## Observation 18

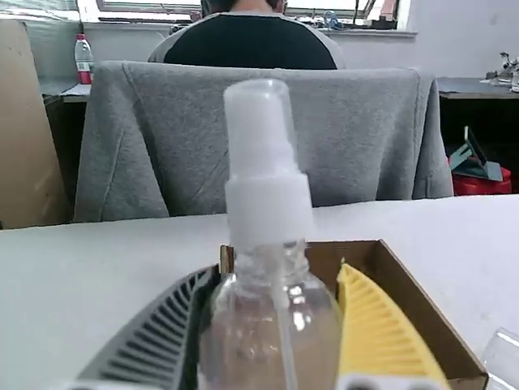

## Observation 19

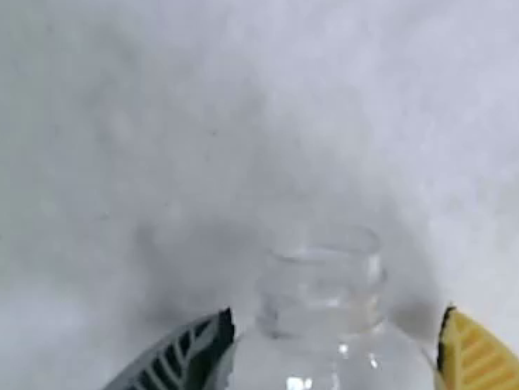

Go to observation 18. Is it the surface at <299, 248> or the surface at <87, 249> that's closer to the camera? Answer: surface at <299, 248>
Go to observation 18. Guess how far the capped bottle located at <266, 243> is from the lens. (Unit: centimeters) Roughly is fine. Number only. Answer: 9
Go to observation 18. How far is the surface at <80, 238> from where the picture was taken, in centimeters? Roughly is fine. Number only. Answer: 47
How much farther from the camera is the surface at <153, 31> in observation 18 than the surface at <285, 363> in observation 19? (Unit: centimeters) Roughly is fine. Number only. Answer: 207
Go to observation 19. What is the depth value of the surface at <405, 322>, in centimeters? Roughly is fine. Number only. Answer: 13
